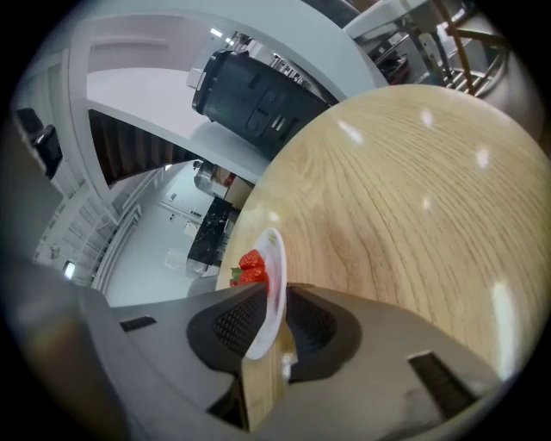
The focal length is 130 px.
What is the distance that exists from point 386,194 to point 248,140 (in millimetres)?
1042

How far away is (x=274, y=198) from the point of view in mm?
247

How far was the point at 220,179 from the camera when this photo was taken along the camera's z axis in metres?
1.527

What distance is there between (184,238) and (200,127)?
8.911ft

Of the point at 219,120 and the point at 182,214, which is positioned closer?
the point at 219,120

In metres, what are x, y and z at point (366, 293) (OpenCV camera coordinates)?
(0.055, 0.046, 0.064)

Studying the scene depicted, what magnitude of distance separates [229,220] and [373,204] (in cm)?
92.7

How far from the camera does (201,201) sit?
3361 mm

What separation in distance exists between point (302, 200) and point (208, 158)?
97.1cm

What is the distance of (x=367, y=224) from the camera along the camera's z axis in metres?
0.082

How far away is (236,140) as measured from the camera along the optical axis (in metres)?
1.048

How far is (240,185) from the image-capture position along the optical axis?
1.023 metres

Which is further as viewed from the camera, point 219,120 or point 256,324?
point 219,120

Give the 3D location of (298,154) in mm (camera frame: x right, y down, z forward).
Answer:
(43, -121, 233)

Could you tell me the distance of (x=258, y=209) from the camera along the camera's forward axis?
29.8 cm

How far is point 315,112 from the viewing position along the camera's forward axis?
68.9cm

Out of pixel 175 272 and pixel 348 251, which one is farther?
pixel 175 272
